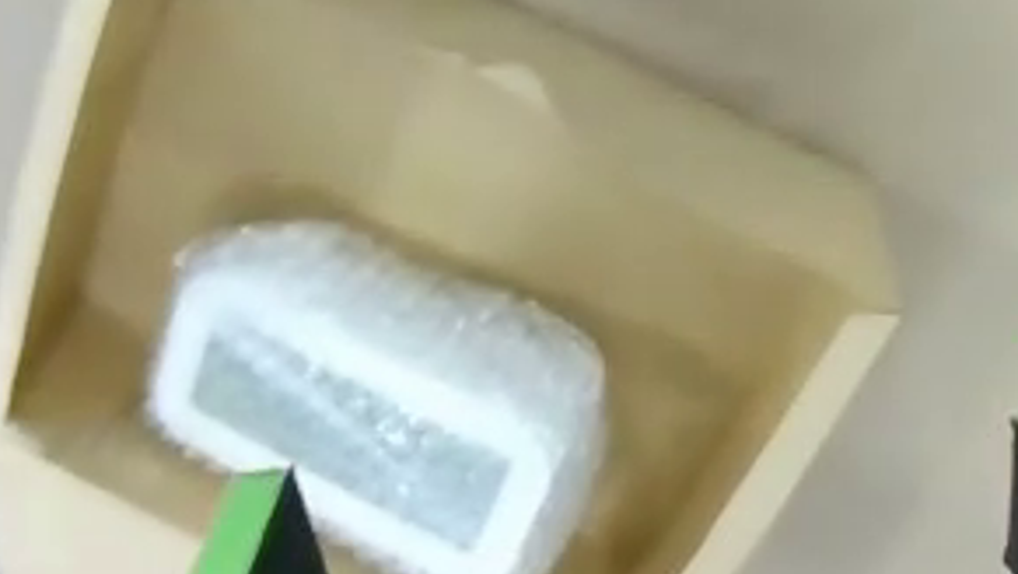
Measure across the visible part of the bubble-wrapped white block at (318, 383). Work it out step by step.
Actual span ≈ 15.0 cm
Endpoints: (168, 323), (590, 492)
Apparent span = √((590 − 168)² + (492 − 323)²) = 455 px
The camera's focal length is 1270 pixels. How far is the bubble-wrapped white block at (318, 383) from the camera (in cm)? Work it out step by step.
Depth = focal length × actual span ÷ apparent span = 1270 × 15.0 ÷ 455 = 41.9 cm
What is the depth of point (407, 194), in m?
0.43
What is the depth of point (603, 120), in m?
0.35
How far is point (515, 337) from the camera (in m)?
0.40
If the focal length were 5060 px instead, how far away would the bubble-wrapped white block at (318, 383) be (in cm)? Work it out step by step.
Depth = focal length × actual span ÷ apparent span = 5060 × 15.0 ÷ 455 = 166.8 cm
